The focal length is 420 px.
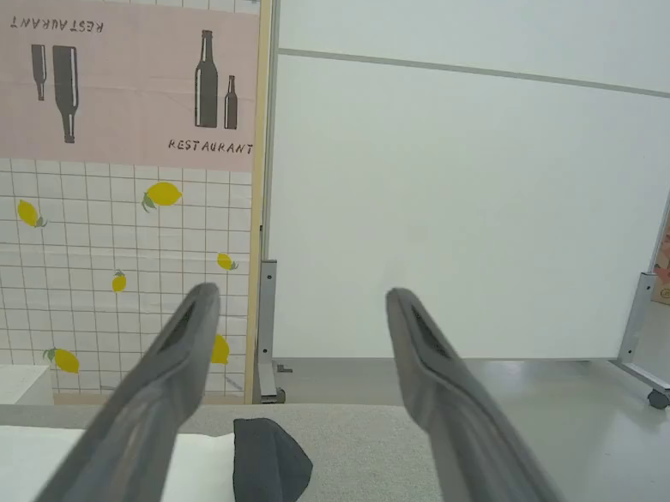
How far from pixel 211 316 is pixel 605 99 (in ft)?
4.57

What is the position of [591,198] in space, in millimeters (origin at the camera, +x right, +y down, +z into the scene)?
(713, -146, 1260)

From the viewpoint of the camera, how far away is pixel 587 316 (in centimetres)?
135.7

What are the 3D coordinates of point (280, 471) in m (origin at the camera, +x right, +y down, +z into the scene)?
(-0.049, 0.199, 0.371)

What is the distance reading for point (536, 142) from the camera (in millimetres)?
1186

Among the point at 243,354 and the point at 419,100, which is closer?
the point at 243,354

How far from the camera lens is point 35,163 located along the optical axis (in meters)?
0.80

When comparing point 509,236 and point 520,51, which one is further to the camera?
point 509,236

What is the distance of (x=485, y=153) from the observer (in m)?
1.17

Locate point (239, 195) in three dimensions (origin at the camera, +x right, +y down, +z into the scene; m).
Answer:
(-0.206, -0.118, 0.897)

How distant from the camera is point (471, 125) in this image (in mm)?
1138

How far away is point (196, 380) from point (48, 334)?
3.387 feet

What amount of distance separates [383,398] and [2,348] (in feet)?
3.19

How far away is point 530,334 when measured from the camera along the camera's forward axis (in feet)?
4.37

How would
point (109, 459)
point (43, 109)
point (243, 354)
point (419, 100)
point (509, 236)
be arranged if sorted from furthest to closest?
point (509, 236) → point (419, 100) → point (243, 354) → point (43, 109) → point (109, 459)

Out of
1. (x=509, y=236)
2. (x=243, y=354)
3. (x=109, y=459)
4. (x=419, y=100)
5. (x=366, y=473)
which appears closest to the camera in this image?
(x=109, y=459)

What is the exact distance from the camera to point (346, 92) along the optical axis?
3.453 feet

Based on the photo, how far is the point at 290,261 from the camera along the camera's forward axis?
44.22 inches

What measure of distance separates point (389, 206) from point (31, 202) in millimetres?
844

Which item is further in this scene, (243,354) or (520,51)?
(520,51)

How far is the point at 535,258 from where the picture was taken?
1271mm

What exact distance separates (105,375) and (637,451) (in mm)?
1314

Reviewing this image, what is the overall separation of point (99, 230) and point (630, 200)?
1.41 m
